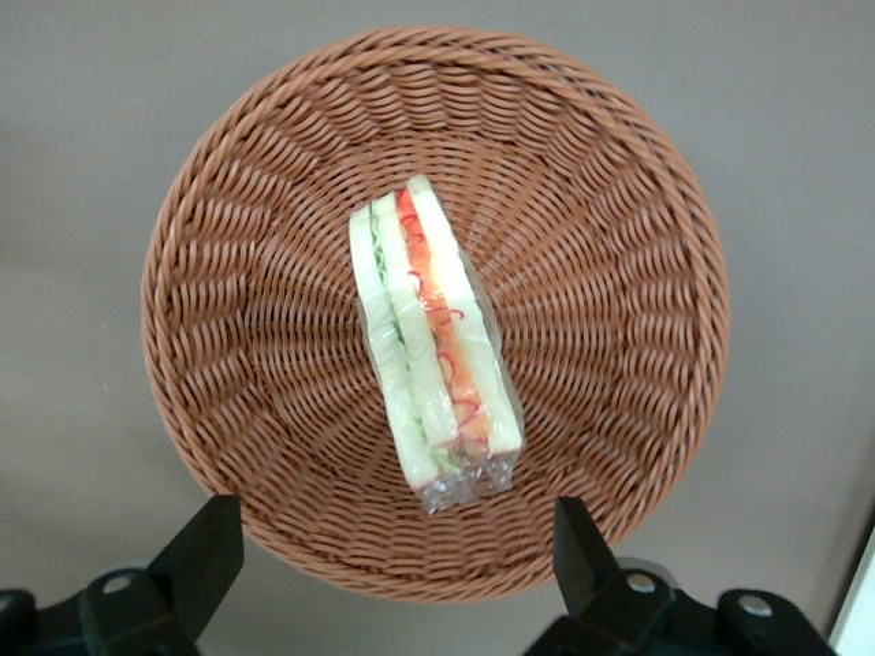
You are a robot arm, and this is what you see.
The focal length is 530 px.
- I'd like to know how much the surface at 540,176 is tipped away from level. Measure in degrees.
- ~9 degrees
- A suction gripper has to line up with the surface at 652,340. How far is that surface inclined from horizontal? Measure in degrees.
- ~62 degrees
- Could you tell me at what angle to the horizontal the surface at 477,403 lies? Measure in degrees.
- ~37 degrees
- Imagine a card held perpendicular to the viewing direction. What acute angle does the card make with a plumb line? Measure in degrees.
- ~79 degrees
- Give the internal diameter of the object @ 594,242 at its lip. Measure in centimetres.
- ~27.2 cm
